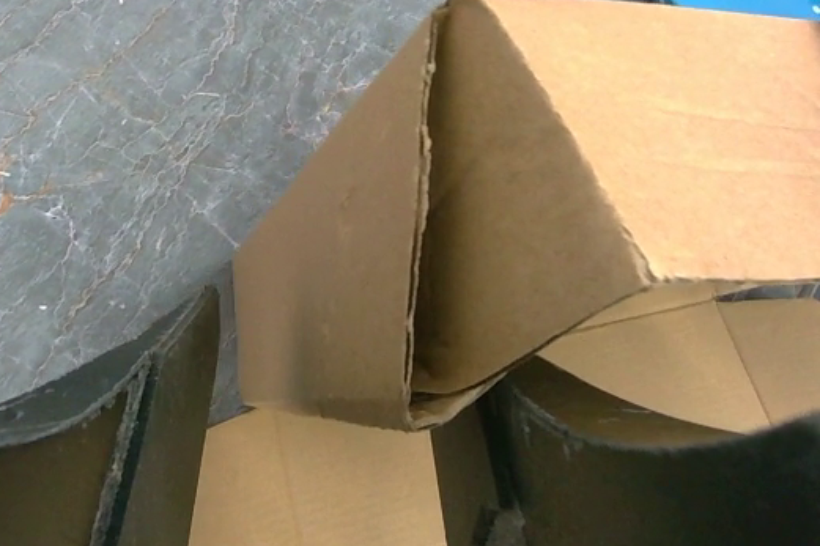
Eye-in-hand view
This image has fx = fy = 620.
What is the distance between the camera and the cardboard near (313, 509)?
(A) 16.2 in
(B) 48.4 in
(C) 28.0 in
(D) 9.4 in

D

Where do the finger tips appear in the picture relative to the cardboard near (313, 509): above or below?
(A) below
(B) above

B

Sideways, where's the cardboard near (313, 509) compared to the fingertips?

0.1 in left

